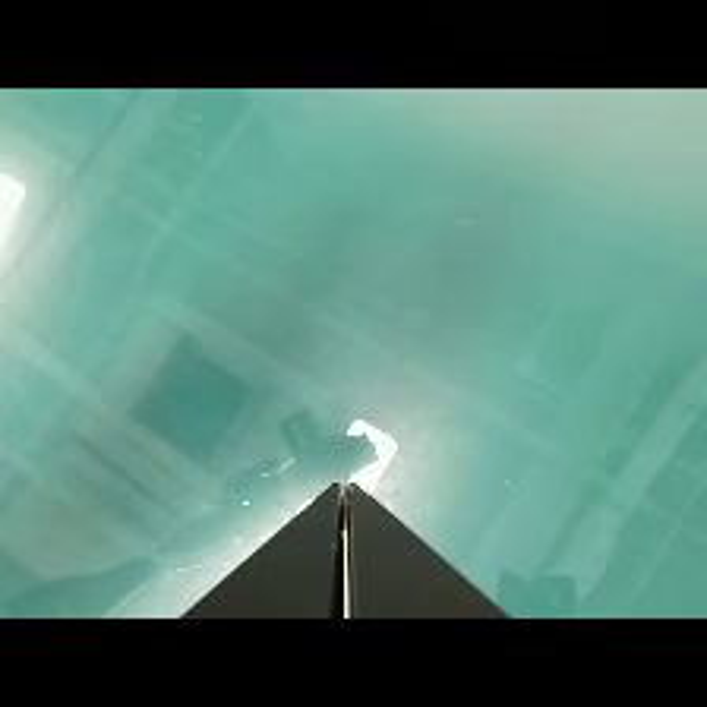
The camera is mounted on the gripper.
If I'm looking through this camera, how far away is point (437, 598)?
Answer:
11 cm
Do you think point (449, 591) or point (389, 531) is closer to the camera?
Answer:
point (449, 591)
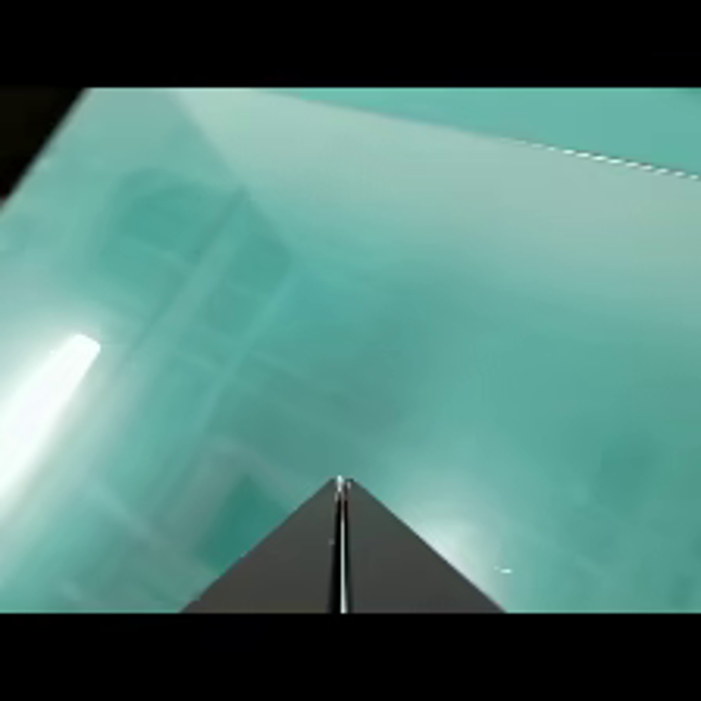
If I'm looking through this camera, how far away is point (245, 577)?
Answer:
12 cm
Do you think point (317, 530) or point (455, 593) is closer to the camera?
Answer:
point (455, 593)
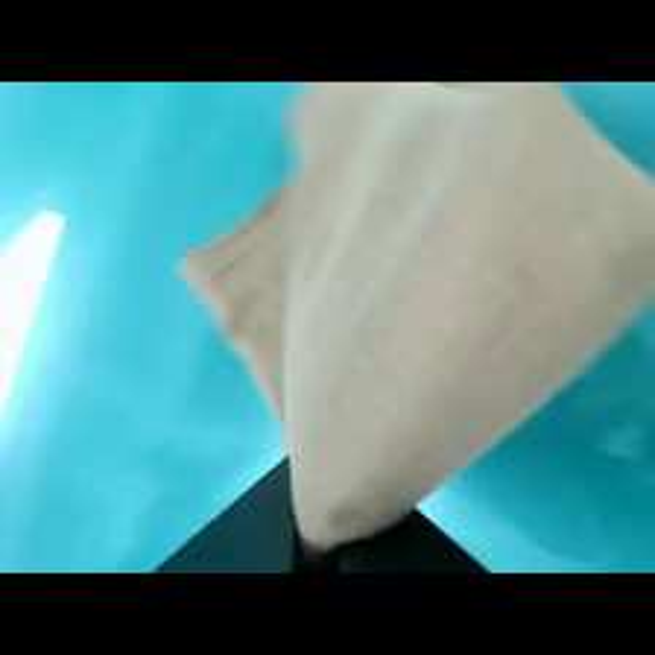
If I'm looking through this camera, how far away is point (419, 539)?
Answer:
11 cm
